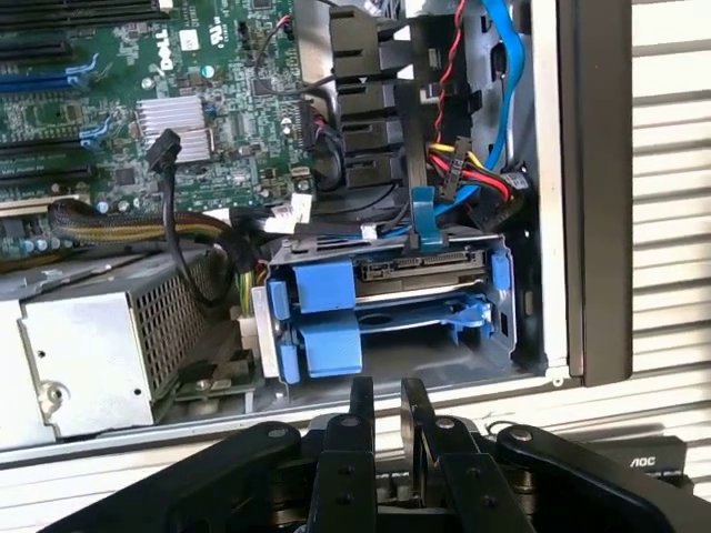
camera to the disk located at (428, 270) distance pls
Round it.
21 centimetres
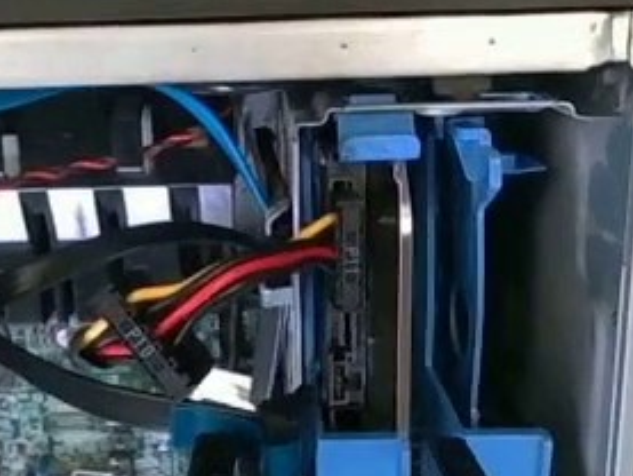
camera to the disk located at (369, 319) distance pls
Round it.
21 centimetres
